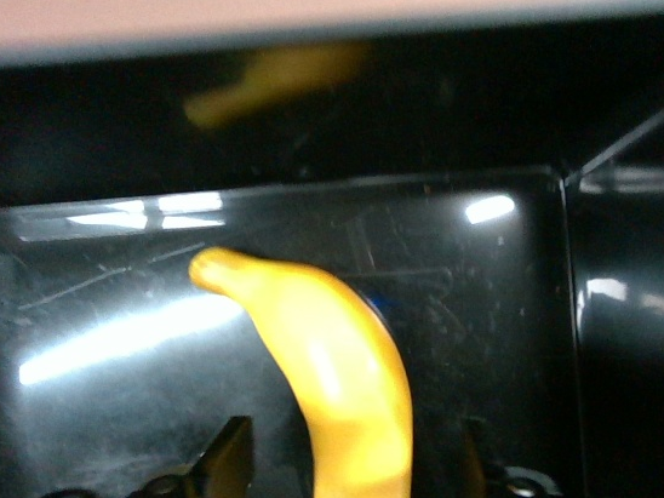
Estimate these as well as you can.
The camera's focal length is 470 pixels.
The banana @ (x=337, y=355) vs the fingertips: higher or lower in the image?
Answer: higher
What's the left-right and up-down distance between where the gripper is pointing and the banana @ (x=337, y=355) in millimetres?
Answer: left 5 millimetres, up 38 millimetres
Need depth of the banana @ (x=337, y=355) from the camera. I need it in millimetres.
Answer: 148 millimetres
